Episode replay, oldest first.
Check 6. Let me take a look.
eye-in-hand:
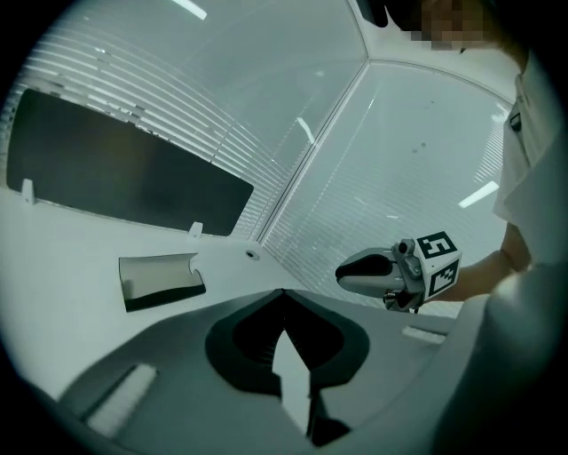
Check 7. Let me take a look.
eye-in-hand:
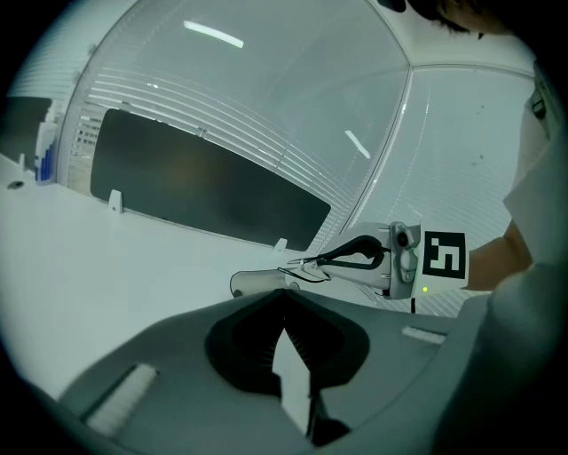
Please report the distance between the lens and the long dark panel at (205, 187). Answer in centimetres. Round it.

about 30 cm

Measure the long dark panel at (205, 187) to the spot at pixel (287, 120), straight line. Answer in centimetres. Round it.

about 30 cm

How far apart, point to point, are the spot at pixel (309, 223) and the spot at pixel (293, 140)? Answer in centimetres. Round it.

about 29 cm

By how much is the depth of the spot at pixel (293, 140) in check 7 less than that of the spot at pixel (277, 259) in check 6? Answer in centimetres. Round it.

27 cm

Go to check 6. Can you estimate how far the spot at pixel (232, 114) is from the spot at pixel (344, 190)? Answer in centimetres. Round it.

about 51 cm

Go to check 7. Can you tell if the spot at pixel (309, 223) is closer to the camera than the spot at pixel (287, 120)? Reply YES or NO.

NO

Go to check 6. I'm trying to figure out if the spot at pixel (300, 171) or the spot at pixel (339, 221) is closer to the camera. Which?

the spot at pixel (339, 221)

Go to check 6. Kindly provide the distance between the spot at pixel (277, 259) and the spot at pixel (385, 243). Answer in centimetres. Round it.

about 48 cm

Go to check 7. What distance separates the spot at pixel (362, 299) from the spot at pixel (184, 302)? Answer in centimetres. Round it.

about 62 cm

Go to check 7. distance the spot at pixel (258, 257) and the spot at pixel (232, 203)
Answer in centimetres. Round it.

about 17 cm

